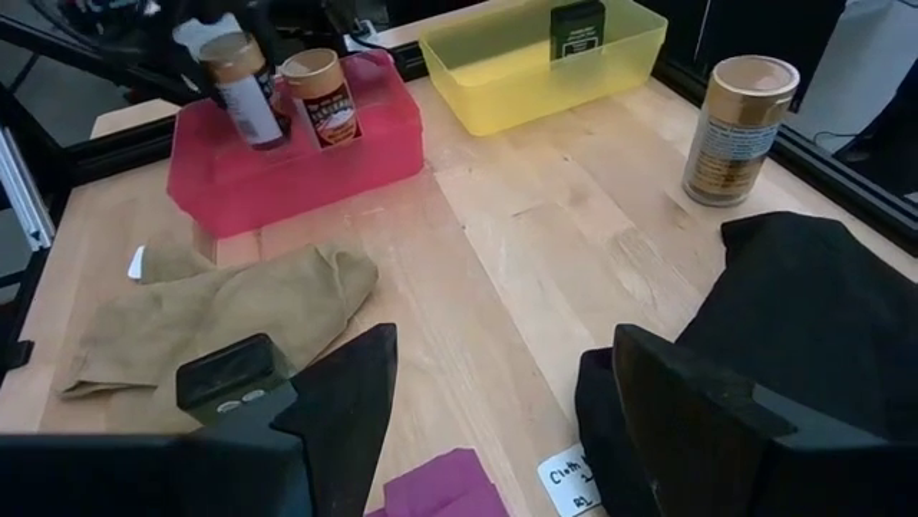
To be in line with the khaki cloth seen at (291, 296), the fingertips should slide 15cm left.
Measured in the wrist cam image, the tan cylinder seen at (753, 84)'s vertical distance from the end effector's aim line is 6cm up.
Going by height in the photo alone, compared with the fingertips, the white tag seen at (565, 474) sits lower.
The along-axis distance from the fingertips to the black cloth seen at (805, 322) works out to 16cm.
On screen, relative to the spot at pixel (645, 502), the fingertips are higher.
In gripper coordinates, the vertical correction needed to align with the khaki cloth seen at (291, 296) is 10cm down.
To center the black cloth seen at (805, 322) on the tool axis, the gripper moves 20cm right and 8cm down.
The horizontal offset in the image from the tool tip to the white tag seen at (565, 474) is 5cm right.
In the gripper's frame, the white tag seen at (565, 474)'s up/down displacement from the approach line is 17cm down.
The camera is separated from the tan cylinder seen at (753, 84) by 34cm.
